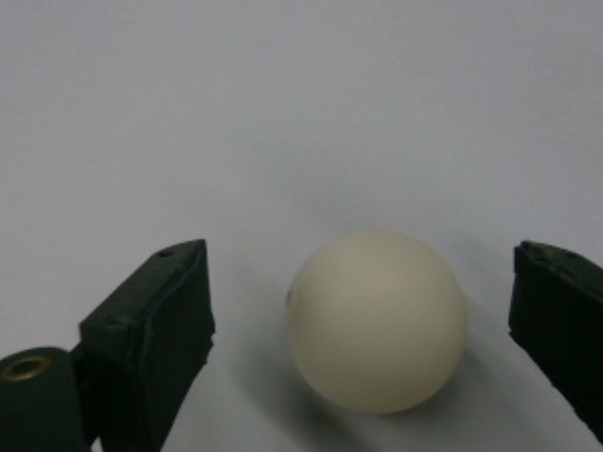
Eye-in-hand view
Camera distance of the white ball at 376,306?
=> Somewhere near 8.1 centimeters.
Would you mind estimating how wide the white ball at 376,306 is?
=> My estimate is 3.6 centimeters.
